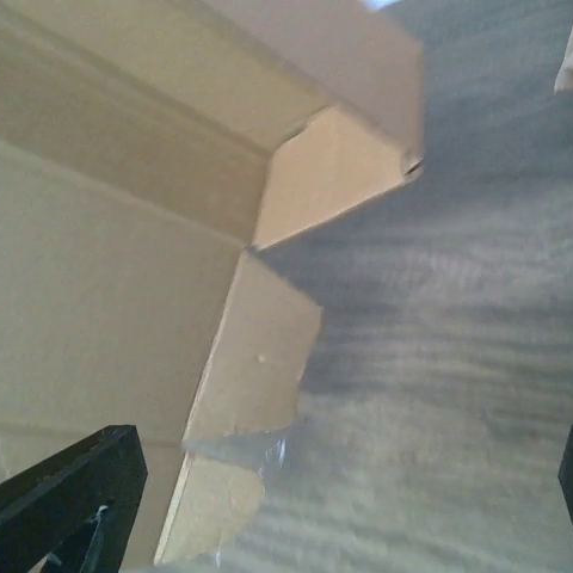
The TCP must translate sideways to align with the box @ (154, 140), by 0.08 m to the left.
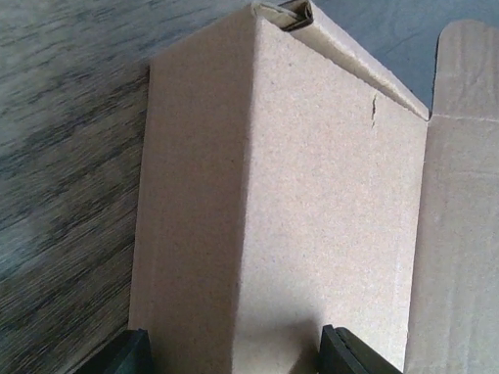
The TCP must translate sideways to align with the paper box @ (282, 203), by 0.01 m to the right.
